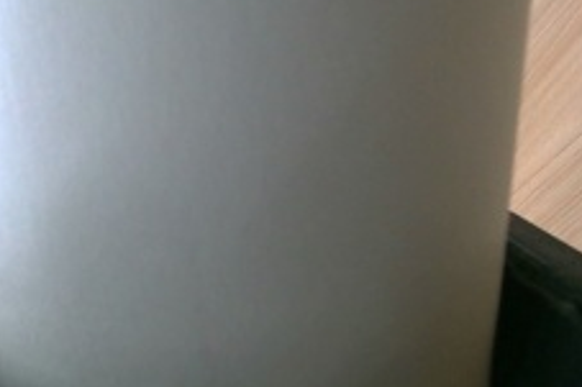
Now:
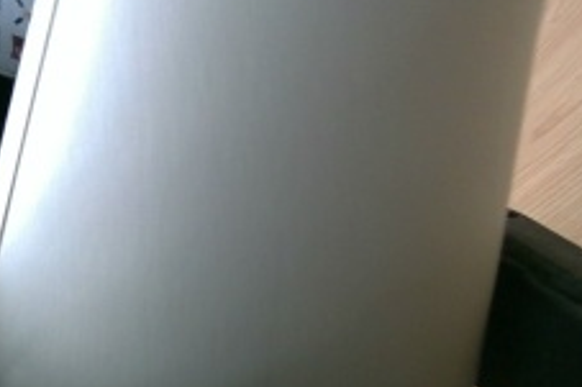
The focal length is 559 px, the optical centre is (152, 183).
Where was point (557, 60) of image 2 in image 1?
hidden
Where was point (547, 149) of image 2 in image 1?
hidden
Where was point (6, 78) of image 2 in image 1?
out of view
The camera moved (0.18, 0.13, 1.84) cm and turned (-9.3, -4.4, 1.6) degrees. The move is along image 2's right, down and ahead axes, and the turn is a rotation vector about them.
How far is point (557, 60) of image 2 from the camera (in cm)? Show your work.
In image 1: hidden, so can't triangulate
Estimated depth ≈ 25.2 cm
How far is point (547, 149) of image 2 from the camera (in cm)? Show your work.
In image 1: hidden, so can't triangulate
Estimated depth ≈ 23.9 cm
